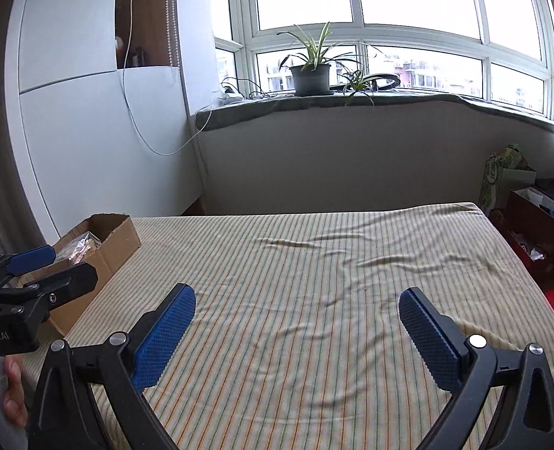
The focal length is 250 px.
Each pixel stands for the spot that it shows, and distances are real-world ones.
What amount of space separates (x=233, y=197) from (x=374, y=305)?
2.523ft

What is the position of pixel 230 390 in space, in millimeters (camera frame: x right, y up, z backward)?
(-45, -151, -187)

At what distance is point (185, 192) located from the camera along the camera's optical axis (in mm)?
849

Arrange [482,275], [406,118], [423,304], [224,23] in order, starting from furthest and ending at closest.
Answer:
[224,23] → [406,118] → [482,275] → [423,304]

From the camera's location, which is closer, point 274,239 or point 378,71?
point 274,239

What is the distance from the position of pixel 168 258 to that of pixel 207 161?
0.60 m

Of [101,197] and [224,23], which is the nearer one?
[101,197]

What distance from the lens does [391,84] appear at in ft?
3.35

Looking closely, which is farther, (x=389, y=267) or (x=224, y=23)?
(x=224, y=23)

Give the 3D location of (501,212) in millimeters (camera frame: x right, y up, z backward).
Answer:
(762, 34, -582)

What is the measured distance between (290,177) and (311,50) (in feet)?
1.51

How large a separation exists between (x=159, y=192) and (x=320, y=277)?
0.61 meters

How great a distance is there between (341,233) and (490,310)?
0.817ft

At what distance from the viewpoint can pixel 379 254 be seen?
320 mm

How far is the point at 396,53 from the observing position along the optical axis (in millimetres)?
1101

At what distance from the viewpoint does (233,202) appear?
0.95 meters

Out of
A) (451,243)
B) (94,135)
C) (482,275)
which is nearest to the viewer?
(482,275)

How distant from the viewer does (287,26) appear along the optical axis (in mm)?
1140

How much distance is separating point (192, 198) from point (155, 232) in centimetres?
44.9

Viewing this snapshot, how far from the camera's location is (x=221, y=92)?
1.03 meters

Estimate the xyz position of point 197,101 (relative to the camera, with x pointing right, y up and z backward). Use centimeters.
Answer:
(-32.1, 48.0, -85.2)

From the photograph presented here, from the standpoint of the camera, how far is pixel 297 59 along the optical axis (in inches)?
27.27

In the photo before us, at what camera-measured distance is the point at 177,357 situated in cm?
22.1
